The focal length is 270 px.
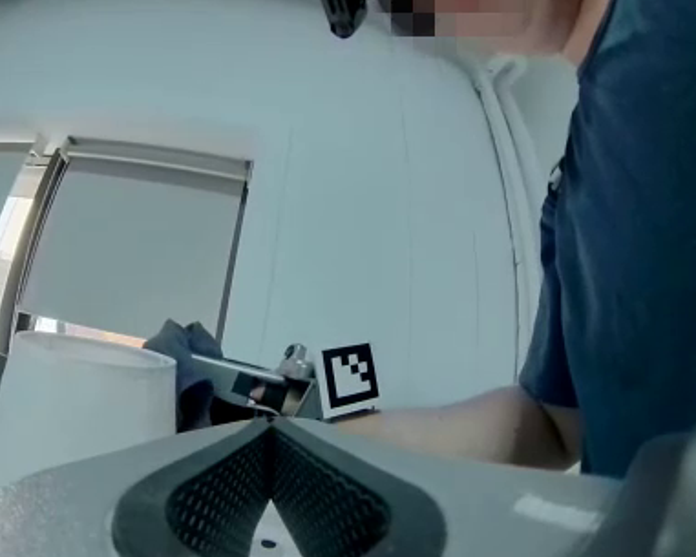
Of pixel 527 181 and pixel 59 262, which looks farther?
pixel 527 181

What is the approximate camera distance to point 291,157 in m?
0.857

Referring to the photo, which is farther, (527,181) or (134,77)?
(527,181)

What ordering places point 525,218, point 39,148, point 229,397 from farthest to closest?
point 525,218 > point 39,148 > point 229,397

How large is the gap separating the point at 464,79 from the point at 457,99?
27.5 centimetres

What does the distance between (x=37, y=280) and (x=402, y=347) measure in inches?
50.85

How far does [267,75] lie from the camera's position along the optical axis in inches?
34.82

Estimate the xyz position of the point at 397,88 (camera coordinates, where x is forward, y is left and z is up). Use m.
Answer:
(1.149, -0.259, 0.861)

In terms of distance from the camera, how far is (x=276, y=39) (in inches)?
37.27

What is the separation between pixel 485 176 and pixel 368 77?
689mm

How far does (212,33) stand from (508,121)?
1.616m

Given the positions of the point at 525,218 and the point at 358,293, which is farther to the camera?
the point at 525,218

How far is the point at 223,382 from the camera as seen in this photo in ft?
0.733

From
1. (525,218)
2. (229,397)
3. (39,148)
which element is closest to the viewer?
(229,397)

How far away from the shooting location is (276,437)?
0.303 feet

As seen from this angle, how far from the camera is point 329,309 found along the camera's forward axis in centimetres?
81.5

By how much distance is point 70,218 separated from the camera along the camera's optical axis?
2.152 ft

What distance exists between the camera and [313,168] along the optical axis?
2.895ft

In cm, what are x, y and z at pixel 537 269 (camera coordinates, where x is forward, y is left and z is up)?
(116.1, -84.3, 4.2)

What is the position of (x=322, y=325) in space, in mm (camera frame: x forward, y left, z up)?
(797, 72, -139)

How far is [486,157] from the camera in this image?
4.250 feet

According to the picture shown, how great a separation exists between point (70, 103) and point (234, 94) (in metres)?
0.612

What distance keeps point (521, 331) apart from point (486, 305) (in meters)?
0.211
